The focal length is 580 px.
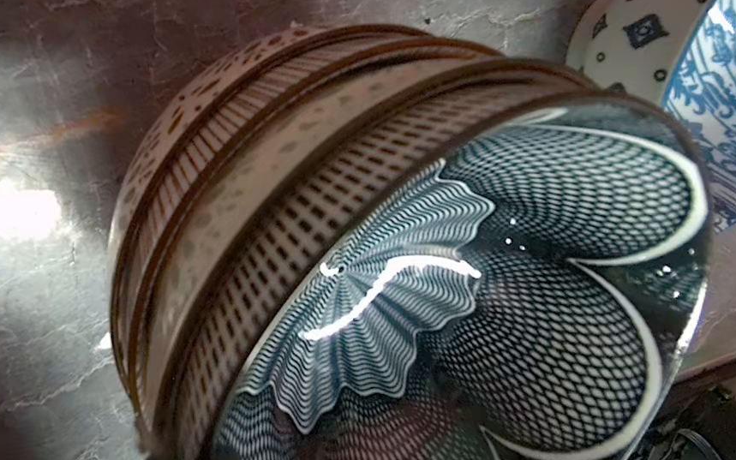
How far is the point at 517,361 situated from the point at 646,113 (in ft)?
0.24

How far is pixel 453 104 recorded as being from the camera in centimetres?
9.2

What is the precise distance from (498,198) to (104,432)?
15.5 cm

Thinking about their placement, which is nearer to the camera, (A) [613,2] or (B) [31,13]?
(B) [31,13]

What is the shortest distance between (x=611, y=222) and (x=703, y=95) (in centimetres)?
19.2

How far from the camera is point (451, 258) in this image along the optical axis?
0.535 ft

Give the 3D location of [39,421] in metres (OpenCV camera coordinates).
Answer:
(-0.111, 0.063, 0.184)

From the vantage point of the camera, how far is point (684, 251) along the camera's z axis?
14.0cm

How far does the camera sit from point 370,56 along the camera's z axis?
0.11 meters

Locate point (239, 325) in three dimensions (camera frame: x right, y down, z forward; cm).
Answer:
(-1.8, 1.2, 8.1)

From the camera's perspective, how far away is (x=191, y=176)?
99 millimetres

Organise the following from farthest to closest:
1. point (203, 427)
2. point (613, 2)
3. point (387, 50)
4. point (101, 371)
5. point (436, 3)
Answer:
1. point (613, 2)
2. point (436, 3)
3. point (101, 371)
4. point (387, 50)
5. point (203, 427)

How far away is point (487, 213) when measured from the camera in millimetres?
155

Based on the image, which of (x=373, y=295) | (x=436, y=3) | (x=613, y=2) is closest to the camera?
(x=373, y=295)

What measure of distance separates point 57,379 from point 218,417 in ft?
0.44

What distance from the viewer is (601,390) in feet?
0.52

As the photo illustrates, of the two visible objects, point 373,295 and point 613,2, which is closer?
point 373,295

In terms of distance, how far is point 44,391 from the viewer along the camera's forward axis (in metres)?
0.18

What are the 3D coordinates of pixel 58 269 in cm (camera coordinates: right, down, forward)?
(-9.4, 1.3, 16.3)

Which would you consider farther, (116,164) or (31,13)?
(116,164)

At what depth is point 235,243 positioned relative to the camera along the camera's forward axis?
87 millimetres

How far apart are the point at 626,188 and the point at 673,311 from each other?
0.03 m

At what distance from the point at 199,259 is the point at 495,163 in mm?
77
